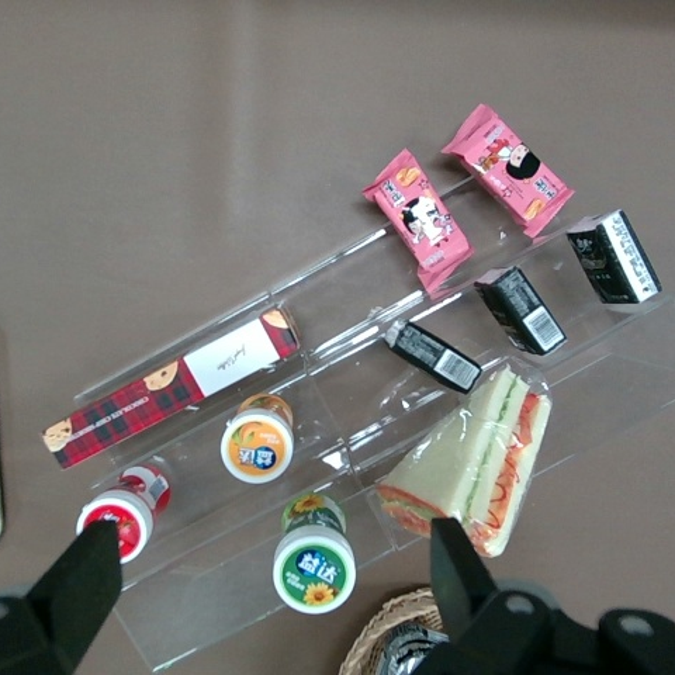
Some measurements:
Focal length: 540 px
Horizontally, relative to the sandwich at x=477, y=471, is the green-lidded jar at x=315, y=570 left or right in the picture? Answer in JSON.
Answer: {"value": "left"}
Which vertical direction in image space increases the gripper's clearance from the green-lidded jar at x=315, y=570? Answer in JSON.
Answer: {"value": "up"}
